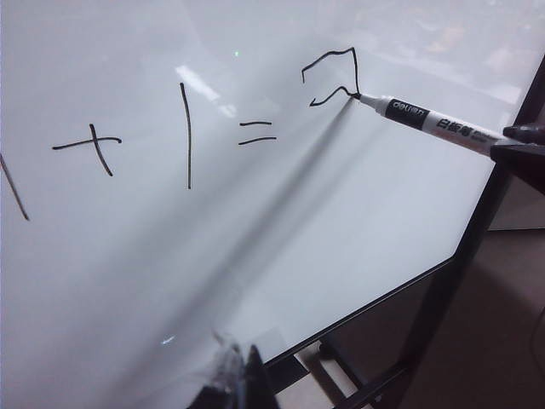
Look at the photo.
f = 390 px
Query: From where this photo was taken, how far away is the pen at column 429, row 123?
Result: approximately 259 millimetres
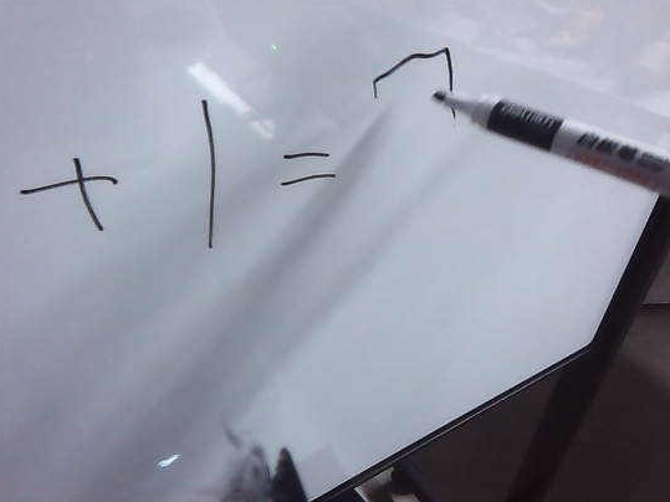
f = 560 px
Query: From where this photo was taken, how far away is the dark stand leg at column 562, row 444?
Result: approximately 736 millimetres
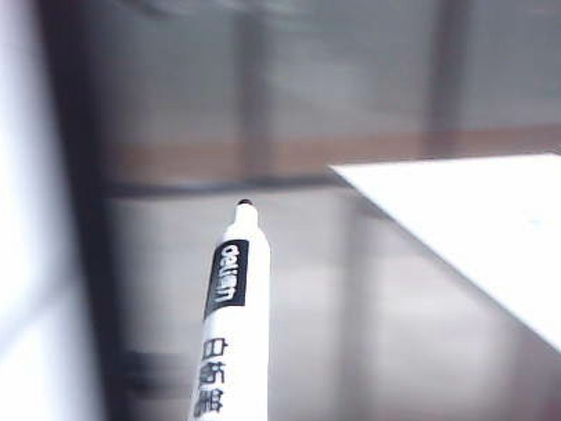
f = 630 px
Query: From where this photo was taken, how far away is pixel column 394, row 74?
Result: approximately 3167 millimetres
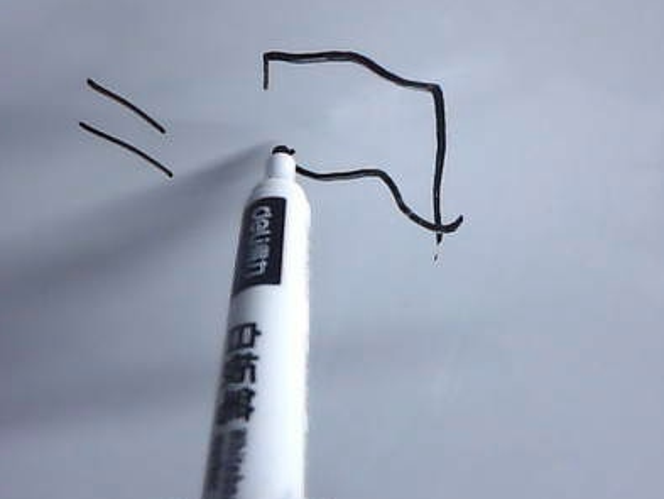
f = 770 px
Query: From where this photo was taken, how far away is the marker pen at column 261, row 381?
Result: approximately 120 millimetres
